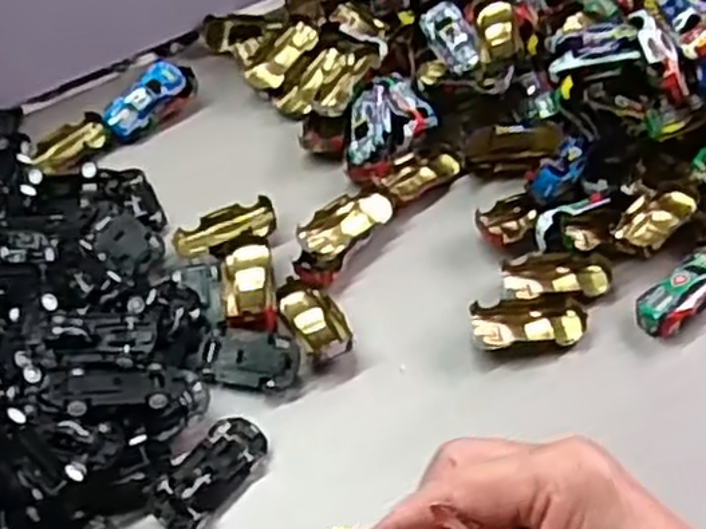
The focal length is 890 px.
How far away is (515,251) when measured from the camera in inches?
20.72

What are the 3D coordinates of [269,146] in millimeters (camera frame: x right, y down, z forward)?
(-56, -80, 608)

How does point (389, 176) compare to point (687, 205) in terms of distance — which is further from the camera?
point (389, 176)

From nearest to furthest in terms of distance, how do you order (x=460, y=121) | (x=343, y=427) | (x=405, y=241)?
(x=343, y=427), (x=405, y=241), (x=460, y=121)

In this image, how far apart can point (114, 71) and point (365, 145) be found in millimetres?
220

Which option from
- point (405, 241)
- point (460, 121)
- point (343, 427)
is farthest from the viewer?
point (460, 121)

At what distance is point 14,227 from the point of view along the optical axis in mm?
533

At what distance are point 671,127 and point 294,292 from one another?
244 mm

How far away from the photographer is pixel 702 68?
51.5 centimetres

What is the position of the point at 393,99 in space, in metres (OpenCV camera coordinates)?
(0.027, -0.107, 0.583)

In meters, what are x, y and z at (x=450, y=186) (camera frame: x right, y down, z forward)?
(0.062, -0.049, 0.566)

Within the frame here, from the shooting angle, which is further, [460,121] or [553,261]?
[460,121]

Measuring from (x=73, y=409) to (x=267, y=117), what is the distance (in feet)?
0.87

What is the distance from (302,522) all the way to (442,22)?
0.33 metres

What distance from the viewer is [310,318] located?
0.51 meters

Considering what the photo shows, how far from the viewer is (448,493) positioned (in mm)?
277

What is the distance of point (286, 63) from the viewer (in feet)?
2.09

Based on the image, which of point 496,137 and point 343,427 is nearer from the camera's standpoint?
point 343,427

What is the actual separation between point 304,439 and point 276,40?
0.31 meters

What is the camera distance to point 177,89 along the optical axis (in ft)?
2.05

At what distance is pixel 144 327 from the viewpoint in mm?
477

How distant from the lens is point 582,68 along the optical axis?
0.54 m
